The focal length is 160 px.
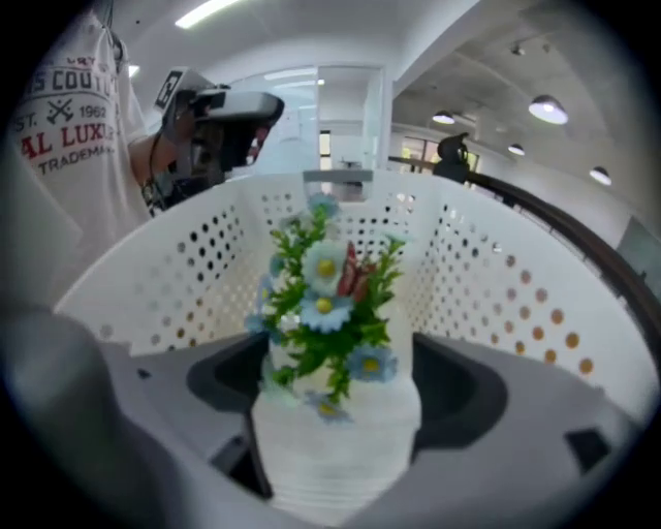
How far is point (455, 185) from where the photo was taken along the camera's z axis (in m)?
0.141
